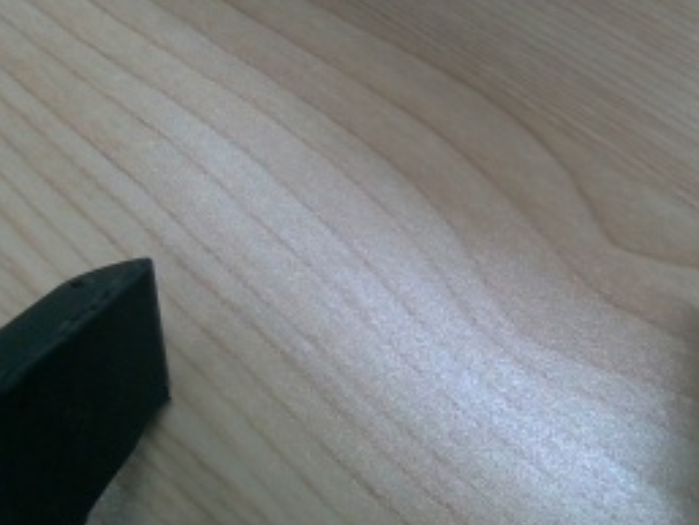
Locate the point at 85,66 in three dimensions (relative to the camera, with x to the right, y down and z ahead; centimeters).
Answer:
(-5.8, -4.3, 13.4)

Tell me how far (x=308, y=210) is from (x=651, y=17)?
0.091 meters

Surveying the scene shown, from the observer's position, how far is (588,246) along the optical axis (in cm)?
10.8

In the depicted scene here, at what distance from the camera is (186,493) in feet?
0.319

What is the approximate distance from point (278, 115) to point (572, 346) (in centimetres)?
7.4

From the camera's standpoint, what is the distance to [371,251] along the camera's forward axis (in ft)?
0.363

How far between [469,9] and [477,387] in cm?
8.7

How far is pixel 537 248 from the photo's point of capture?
10.8cm

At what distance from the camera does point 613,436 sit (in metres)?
0.094

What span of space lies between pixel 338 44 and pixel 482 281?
0.063 meters

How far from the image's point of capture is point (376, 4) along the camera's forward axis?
0.136 metres

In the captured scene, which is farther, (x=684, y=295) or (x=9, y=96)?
(x=9, y=96)

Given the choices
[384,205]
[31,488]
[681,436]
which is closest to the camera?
[31,488]

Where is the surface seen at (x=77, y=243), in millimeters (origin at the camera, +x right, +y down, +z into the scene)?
(-51, -4, 116)

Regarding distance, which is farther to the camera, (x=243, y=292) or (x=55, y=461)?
(x=243, y=292)

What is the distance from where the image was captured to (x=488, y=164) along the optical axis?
4.57 inches

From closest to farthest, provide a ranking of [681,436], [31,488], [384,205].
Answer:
[31,488], [681,436], [384,205]

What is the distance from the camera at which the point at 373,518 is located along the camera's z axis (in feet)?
0.306

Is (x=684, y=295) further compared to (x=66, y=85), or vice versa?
(x=66, y=85)

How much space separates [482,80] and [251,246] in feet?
0.198

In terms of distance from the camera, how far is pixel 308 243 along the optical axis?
11.2 centimetres

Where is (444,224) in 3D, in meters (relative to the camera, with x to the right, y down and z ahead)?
(0.018, -0.007, 0.112)

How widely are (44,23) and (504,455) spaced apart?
136 millimetres
